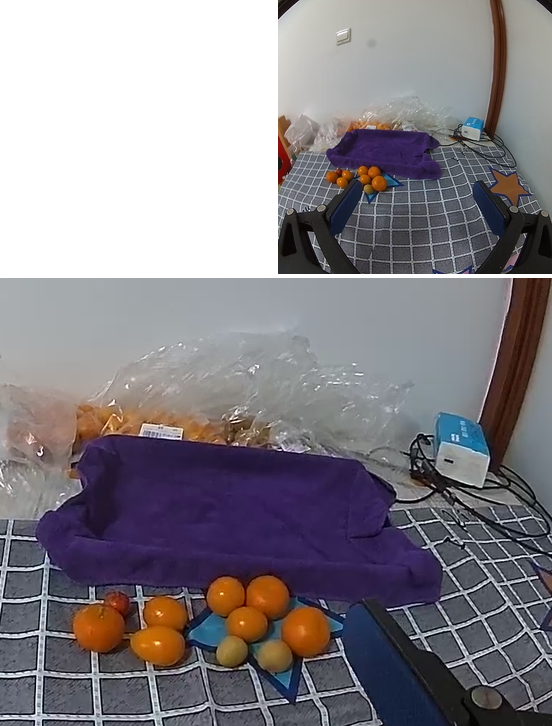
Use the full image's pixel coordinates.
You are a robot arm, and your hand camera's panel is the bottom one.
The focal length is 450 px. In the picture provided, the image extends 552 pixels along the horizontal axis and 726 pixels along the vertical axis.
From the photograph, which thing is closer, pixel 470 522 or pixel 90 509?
pixel 90 509

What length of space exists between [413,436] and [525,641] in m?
0.47

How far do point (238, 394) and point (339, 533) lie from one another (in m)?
0.25

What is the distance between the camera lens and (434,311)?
0.70 m

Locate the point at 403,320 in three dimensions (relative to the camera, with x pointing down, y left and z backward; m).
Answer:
(-0.289, -0.226, -0.691)

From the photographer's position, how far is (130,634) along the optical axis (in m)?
0.35

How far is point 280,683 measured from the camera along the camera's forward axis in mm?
343

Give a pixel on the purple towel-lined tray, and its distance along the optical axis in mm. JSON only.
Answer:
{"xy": [223, 513], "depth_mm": 502}

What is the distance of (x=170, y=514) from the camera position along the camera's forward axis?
0.48 meters

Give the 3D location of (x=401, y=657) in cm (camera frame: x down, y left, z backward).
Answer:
(3.2, -2.8, -9.0)

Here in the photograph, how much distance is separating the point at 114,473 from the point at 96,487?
0.06 m

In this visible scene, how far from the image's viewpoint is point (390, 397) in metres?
0.66

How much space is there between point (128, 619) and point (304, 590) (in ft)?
0.53

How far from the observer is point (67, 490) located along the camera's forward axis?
1.562ft

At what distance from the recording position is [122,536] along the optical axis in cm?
43.4

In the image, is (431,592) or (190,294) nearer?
(431,592)

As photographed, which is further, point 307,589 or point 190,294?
point 190,294

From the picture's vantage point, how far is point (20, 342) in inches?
21.49
